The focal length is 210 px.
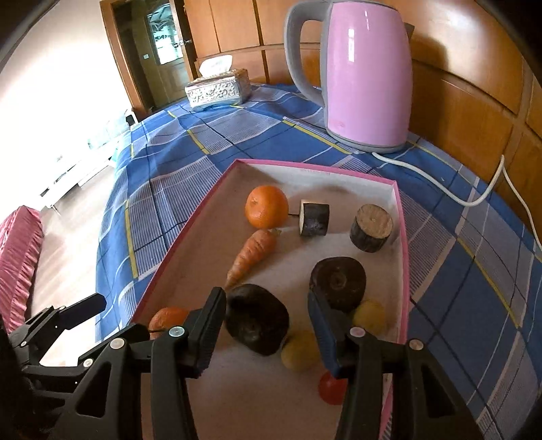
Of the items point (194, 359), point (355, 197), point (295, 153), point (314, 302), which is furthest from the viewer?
point (295, 153)

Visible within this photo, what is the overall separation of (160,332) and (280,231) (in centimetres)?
12.8

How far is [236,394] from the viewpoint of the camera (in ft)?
0.365

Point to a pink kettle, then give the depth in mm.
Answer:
[365,74], 177 mm

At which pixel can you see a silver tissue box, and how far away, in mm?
[218,88], 443 mm

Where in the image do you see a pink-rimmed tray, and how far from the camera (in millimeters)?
(189,230), 179 millimeters

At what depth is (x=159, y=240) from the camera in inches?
8.15

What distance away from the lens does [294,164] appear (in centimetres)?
21.1

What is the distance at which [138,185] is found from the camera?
0.285 meters

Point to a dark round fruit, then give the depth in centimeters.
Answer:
(257,318), 11.1 centimeters

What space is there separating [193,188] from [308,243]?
170 millimetres

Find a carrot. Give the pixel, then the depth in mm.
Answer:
(252,255), 162 mm

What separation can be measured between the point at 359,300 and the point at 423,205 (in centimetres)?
15.4

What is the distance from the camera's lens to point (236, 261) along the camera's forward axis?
16.4 cm

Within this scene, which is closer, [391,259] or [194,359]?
[194,359]

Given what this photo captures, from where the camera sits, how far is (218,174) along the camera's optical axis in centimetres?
27.1

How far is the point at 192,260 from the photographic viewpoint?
0.181 m

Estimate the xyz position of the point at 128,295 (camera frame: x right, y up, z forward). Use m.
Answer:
(-0.139, -0.060, 0.170)

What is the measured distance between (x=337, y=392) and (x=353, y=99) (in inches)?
12.01

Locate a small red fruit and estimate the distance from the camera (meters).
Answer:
[332, 389], 0.091 meters

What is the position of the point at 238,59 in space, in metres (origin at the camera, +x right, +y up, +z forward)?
(-0.117, 0.727, 0.624)

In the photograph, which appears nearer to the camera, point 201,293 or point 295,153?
point 201,293

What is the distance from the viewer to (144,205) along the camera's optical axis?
0.816 ft
